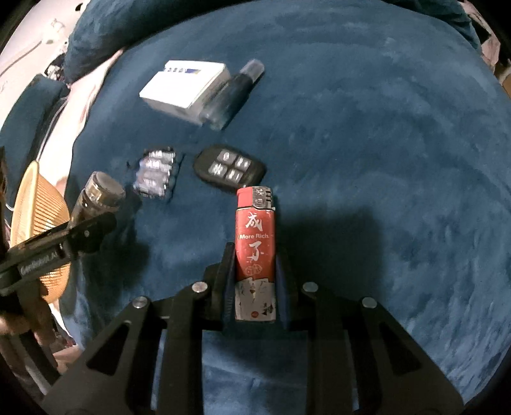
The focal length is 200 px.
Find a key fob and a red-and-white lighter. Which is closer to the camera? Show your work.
Key fob: at (222, 166), depth ≈ 15.0 cm
Red-and-white lighter: at (254, 294), depth ≈ 9.8 cm
Compare the depths: 9.8 < 15.0
Answer: red-and-white lighter
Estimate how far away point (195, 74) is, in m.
0.172
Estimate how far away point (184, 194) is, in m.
0.170
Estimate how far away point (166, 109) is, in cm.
19.6
